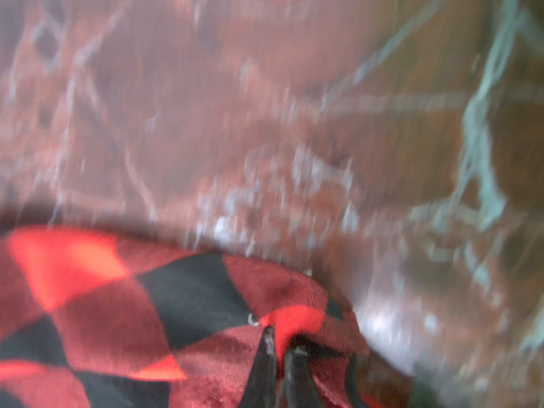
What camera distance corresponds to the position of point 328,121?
3.23 inches

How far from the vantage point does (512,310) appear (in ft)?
0.28

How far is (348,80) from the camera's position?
79 mm

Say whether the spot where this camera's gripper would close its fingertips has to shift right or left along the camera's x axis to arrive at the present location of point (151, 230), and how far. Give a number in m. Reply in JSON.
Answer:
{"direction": "left", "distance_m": 0.052}

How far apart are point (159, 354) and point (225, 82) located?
0.10 m

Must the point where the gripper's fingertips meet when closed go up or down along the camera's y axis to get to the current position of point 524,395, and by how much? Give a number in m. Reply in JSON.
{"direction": "down", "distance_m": 0.021}

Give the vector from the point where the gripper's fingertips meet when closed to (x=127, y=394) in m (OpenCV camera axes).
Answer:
(-0.062, 0.024, 0.004)

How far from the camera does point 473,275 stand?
0.08 meters

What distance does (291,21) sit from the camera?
7.8 centimetres

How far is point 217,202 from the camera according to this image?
3.65 inches

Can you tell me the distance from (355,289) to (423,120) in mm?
63

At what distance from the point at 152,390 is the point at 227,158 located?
3.72 inches

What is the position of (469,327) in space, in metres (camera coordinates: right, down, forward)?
(0.078, 0.046, 0.088)

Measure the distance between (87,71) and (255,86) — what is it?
6.6cm

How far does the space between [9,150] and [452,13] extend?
0.576ft

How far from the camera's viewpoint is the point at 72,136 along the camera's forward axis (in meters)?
0.10

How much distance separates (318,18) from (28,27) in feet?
0.36

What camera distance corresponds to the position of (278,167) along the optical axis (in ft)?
0.29

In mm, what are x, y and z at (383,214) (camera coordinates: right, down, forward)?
(42, 4, 85)

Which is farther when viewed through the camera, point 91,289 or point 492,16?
point 91,289

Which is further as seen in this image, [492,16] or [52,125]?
[52,125]

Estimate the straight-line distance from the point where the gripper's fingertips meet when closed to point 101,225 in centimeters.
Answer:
8.7

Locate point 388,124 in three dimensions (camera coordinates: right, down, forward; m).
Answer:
(0.041, -0.026, 0.080)

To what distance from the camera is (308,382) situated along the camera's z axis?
6.4 centimetres
